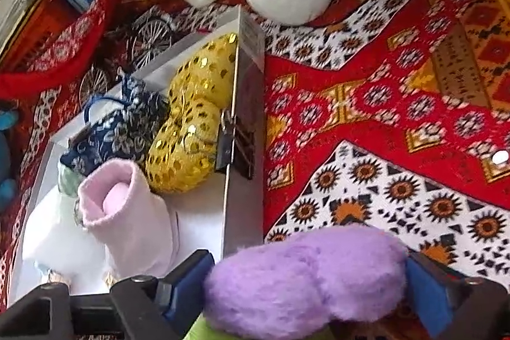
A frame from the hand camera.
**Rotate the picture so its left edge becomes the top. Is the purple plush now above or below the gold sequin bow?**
Below.

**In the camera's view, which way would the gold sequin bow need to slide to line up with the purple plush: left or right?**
Right.

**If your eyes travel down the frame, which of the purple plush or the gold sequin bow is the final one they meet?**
The purple plush.

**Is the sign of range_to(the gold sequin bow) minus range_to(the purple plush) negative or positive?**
Positive.

